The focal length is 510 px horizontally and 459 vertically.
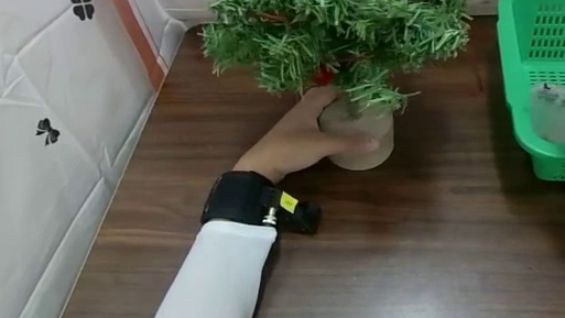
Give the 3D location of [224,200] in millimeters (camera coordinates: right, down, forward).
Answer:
(-52, 42, 489)

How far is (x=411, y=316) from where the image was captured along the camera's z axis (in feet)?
1.485

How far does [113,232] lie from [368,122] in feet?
0.964

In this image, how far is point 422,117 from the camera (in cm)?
58.7

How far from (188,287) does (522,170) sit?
0.352 metres

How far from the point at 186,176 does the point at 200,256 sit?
0.159m

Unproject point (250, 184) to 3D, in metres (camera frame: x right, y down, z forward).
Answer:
(-0.030, 0.026, 0.499)

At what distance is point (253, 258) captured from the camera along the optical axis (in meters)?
0.459

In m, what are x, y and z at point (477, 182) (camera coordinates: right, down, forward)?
(0.203, 0.028, 0.517)

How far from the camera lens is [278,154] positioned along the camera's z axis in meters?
0.515

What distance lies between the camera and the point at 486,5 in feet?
2.071

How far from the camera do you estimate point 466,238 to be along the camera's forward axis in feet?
1.596

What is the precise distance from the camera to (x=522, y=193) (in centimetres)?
49.9

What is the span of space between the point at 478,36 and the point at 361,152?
0.284 metres

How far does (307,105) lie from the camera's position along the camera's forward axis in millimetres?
552

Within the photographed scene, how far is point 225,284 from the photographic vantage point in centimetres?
43.7
